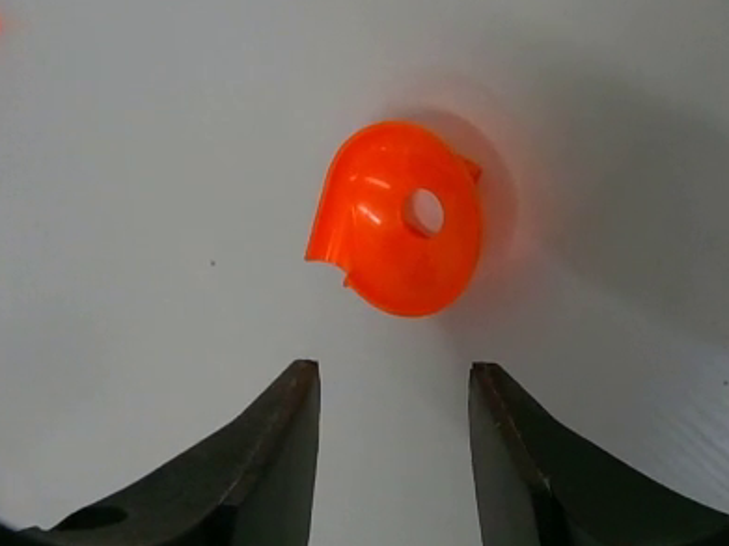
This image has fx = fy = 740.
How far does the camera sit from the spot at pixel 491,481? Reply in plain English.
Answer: Around 11.2 centimeters.
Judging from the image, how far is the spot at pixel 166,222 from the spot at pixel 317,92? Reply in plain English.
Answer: ~8.7 centimeters
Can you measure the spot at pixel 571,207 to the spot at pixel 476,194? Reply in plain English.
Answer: My estimate is 2.2 centimeters.
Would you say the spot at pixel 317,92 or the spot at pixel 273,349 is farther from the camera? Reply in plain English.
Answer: Looks like the spot at pixel 273,349.
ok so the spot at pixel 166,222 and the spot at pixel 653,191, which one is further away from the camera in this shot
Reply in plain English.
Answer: The spot at pixel 166,222 is deeper.
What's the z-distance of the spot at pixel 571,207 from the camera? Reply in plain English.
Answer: Somewhere near 16.6 centimeters.
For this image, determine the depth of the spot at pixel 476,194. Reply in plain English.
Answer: Roughly 16.4 centimeters.
